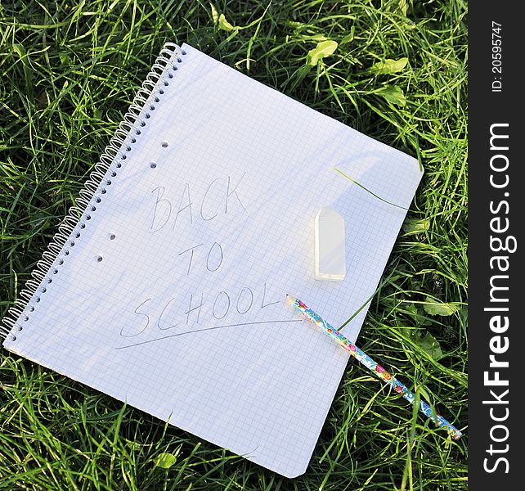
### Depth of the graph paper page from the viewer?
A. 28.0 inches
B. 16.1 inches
A

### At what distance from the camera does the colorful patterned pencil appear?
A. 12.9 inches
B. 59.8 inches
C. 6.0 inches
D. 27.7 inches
D

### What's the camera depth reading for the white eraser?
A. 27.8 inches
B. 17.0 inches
A

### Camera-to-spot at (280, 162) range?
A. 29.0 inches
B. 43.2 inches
A

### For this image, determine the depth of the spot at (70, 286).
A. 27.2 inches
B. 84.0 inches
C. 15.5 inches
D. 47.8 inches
A

